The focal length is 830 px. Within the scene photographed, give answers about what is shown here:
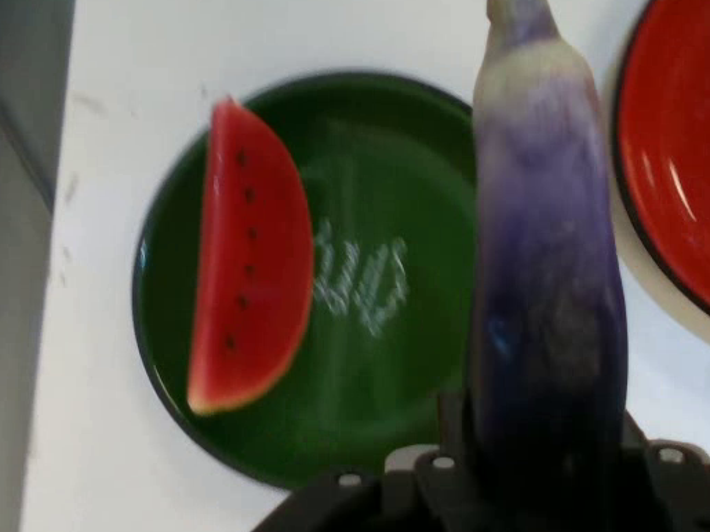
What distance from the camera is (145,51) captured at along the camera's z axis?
509 millimetres

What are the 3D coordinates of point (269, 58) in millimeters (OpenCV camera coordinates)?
(-49, -120, 486)

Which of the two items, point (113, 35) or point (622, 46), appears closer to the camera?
point (622, 46)

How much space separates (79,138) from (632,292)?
1.086ft

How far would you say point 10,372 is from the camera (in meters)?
0.599

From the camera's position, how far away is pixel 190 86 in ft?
1.629

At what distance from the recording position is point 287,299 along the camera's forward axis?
39.4 cm

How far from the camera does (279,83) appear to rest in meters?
0.481

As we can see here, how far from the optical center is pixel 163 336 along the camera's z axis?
0.460 meters

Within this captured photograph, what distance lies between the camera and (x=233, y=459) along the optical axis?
435 mm

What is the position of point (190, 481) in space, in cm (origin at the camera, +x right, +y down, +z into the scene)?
(-8.9, 11.8, 45.6)

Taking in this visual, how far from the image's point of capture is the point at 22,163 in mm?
589

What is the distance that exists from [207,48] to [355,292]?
6.88 inches

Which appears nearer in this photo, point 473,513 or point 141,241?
point 473,513

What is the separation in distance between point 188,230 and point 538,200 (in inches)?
14.03

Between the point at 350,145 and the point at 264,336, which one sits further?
the point at 350,145

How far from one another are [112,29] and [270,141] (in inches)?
7.62

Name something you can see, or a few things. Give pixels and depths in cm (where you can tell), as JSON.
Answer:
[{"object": "green plate", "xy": [388, 414], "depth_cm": 42.6}, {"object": "eggplant", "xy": [545, 288], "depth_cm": 13.2}, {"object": "watermelon slice", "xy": [247, 265]}]
